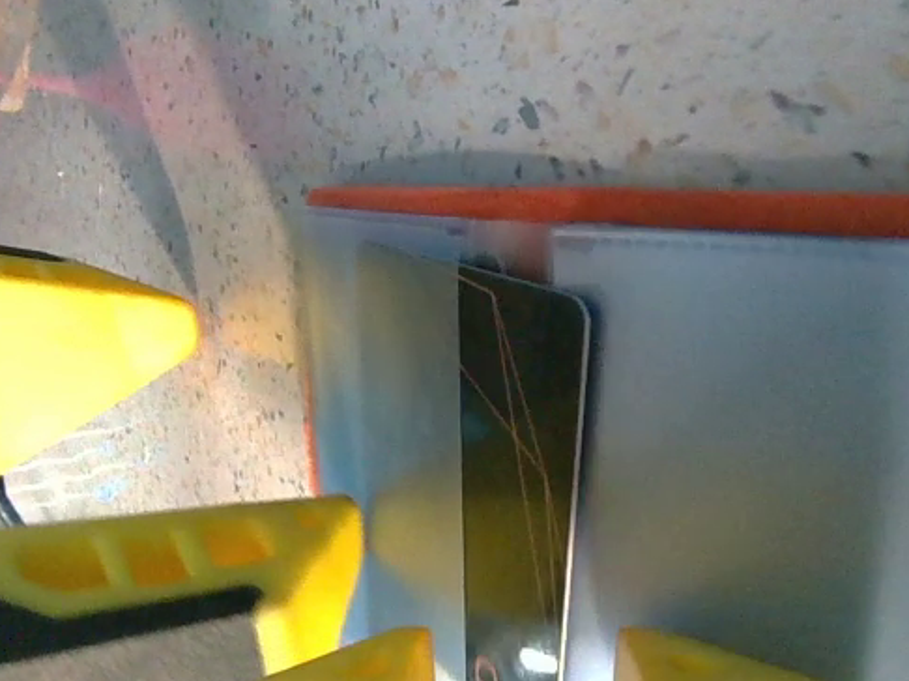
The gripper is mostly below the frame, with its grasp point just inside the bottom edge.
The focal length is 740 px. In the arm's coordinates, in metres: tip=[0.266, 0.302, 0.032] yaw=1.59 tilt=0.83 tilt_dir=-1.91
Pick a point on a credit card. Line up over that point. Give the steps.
Credit card: pixel (515, 478)
Going straight down, the gripper lands at: (606, 619)
Offset right in the picture ≈ -0.018 m
Offset up in the picture ≈ 0.017 m
Picture right, in the arm's axes = (cos(yaw), sin(yaw)) = (cos(1.59), sin(1.59)) = (-0.019, 1.000)
Picture up, in the arm's axes = (-sin(yaw), cos(yaw)) = (-1.000, -0.019)
Move = offset right · picture right + offset up · picture up = -0.018 · (-0.019, 1.000) + 0.017 · (-1.000, -0.019) = (-0.017, -0.018) m
Target = tip + move = (0.266, 0.302) + (-0.017, -0.018) = (0.249, 0.284) m
Distance to move = √((-0.017)² + (-0.018)²) = 0.025 m
Lined up to begin with (within 0.02 m)? 0.025 ≥ 0.02, so no
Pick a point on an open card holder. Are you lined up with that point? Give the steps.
Open card holder: pixel (810, 498)
Going straight down, the gripper lands at: (606, 619)
Offset right in the picture ≈ 0.028 m
Offset up in the picture ≈ 0.024 m
Picture right, in the arm's axes = (cos(yaw), sin(yaw)) = (cos(1.59), sin(1.59)) = (-0.019, 1.000)
Picture up, in the arm's axes = (-sin(yaw), cos(yaw)) = (-1.000, -0.019)
Move = offset right · picture right + offset up · picture up = 0.028 · (-0.019, 1.000) + 0.024 · (-1.000, -0.019) = (-0.025, 0.028) m
Target = tip + move = (0.266, 0.302) + (-0.025, 0.028) = (0.241, 0.330) m
Distance to move = √((-0.025)² + 0.028²) = 0.038 m
Lined up (within 0.02 m)? 0.038 ≥ 0.02, so no
